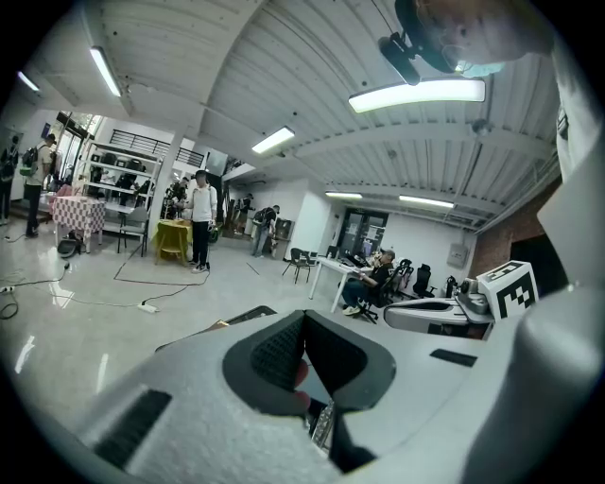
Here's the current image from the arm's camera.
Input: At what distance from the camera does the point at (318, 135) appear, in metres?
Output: 2.30m.
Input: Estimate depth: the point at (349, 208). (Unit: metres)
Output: 5.01m.
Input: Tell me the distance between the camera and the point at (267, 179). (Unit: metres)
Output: 5.33m.
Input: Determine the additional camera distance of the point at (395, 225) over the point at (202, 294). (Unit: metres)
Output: 2.48m.
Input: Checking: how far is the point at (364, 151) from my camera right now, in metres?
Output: 2.34m.
